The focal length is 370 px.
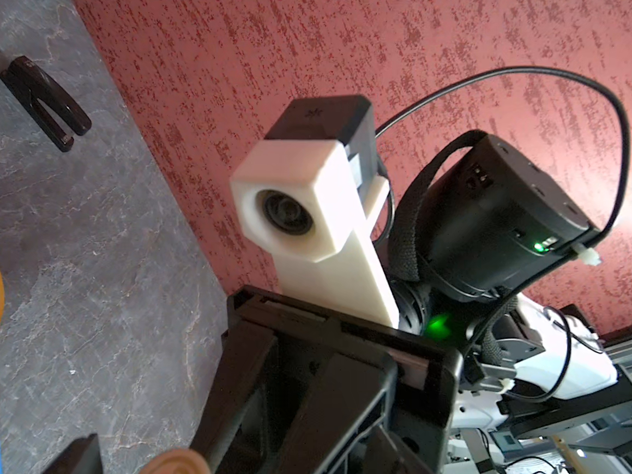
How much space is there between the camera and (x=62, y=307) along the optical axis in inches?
12.73

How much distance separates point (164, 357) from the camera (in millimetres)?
449

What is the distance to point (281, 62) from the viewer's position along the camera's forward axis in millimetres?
665

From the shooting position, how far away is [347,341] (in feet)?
0.484

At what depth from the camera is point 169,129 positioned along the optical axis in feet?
2.277

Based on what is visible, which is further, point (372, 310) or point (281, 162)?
point (372, 310)

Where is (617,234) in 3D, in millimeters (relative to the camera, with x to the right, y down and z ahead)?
(478, -2, 734)

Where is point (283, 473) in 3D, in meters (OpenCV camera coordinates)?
(-0.011, 0.067, 0.111)

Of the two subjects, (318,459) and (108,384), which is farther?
(108,384)

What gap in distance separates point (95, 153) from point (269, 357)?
0.469 m

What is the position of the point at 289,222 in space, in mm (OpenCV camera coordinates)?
(-9, -4, 118)

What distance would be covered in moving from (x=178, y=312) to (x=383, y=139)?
452 mm

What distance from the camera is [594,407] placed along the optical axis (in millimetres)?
389

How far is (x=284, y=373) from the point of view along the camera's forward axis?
158mm

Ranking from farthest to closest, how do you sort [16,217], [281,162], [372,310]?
[16,217], [372,310], [281,162]

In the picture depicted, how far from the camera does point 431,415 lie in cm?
15.0

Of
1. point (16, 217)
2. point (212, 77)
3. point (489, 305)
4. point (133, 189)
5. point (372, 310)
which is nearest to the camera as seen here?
point (372, 310)

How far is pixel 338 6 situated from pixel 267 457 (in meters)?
0.666

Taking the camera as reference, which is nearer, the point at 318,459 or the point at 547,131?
the point at 318,459

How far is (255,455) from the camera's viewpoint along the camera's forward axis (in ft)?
0.509

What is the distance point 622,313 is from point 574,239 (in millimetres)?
707

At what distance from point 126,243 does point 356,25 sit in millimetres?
503

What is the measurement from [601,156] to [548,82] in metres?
0.140
